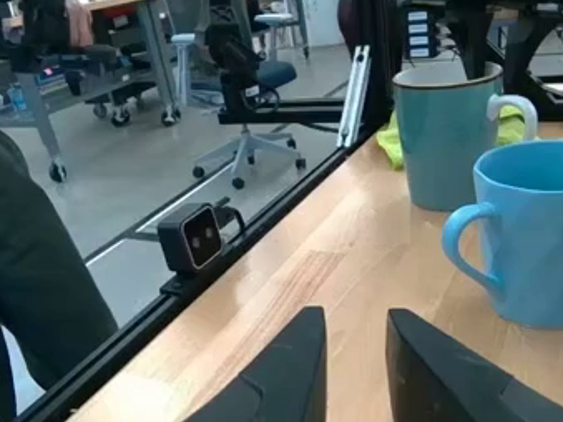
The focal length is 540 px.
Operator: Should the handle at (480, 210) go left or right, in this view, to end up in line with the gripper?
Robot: left
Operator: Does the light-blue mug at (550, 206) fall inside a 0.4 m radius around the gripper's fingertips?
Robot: Yes
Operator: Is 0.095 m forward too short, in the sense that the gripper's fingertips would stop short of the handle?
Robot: Yes
